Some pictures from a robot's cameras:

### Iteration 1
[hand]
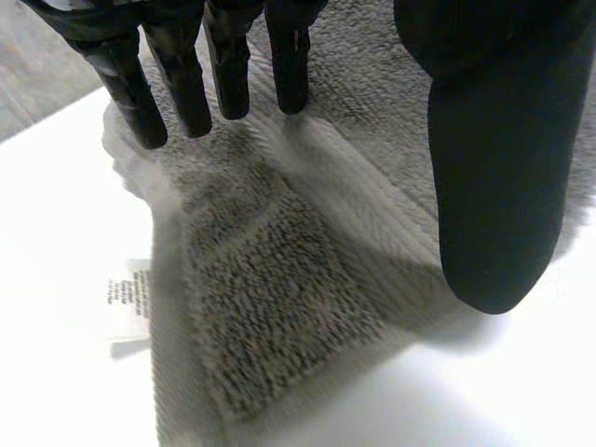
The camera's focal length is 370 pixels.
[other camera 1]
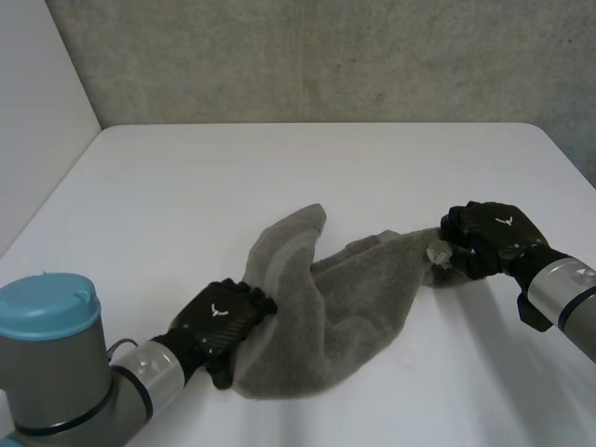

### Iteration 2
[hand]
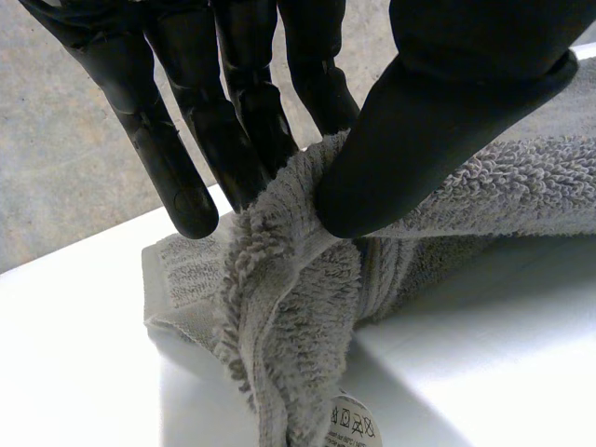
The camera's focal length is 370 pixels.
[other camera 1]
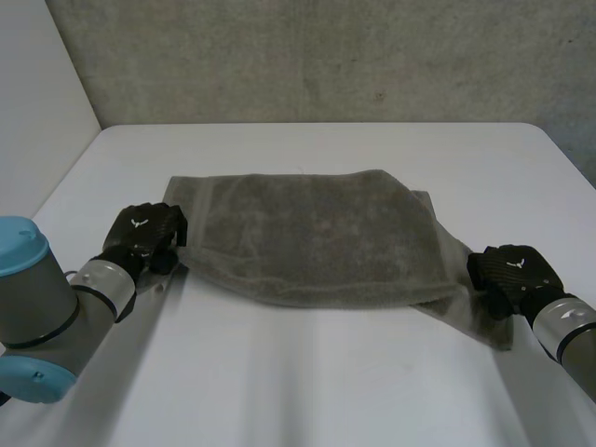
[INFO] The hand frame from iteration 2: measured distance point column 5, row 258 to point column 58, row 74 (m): 0.29
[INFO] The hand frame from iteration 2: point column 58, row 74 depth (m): 0.53
